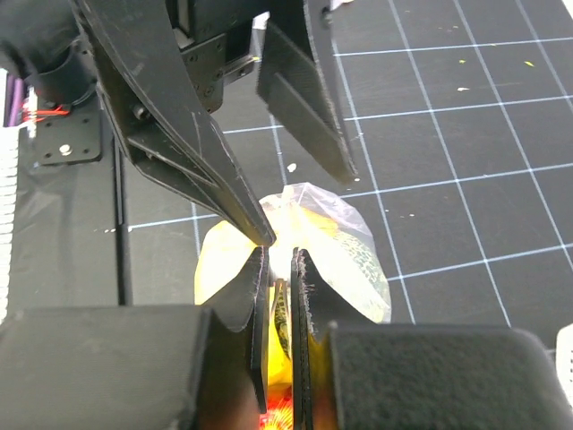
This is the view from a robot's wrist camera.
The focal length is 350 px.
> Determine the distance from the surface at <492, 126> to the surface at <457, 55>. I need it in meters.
Just about 0.121m.
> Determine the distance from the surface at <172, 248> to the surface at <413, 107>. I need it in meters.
Just about 0.355m.
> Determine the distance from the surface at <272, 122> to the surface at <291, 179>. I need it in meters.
Just about 0.081m.
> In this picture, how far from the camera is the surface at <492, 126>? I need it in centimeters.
I'd estimate 47.1cm.
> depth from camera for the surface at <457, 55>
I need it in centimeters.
50.6cm or so.
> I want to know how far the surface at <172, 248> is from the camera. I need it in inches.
It's 14.8in away.
